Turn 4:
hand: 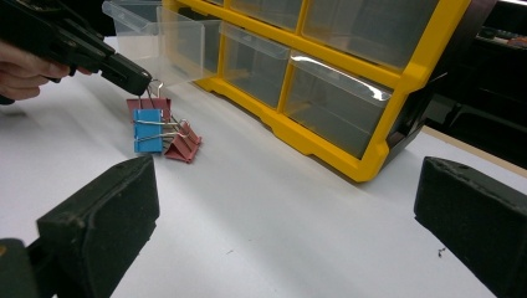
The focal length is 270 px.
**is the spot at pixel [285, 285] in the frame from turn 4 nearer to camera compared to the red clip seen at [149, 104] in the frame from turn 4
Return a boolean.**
true

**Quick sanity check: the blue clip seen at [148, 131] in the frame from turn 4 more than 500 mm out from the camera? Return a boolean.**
false

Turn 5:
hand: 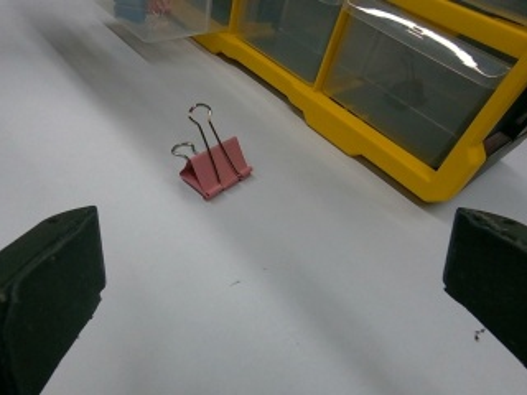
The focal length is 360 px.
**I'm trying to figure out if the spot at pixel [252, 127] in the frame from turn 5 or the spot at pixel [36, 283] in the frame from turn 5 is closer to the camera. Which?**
the spot at pixel [36, 283] in the frame from turn 5

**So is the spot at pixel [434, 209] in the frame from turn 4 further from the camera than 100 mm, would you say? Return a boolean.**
false

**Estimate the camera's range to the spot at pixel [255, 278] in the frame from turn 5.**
188 mm

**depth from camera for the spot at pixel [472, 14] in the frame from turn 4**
221 mm

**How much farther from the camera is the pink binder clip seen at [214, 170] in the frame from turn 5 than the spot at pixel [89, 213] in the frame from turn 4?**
169 mm

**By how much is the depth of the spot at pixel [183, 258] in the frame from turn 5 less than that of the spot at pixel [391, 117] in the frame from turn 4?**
52 mm

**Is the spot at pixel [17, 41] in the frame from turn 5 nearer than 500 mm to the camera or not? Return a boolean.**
true

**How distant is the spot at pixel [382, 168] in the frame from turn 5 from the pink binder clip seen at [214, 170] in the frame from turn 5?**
127 mm

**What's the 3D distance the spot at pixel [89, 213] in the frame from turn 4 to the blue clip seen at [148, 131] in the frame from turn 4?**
219 mm

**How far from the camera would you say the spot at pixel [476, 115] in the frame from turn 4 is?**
1078 mm

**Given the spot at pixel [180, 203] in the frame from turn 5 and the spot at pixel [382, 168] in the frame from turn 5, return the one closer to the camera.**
the spot at pixel [180, 203] in the frame from turn 5

